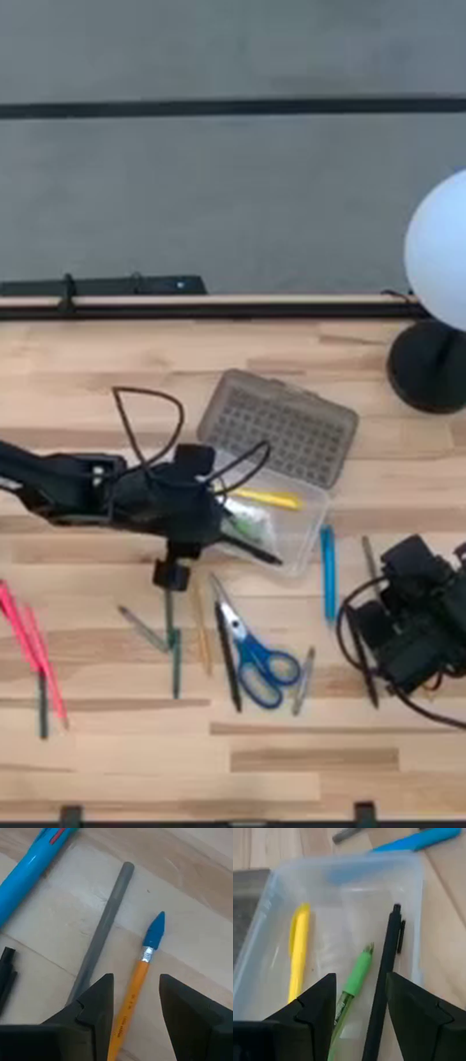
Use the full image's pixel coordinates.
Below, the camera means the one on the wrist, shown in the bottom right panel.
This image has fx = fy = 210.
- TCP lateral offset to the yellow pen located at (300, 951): 1.9 inches to the left
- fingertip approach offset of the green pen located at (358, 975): 1.8 inches
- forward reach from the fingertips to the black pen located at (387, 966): 1.9 inches
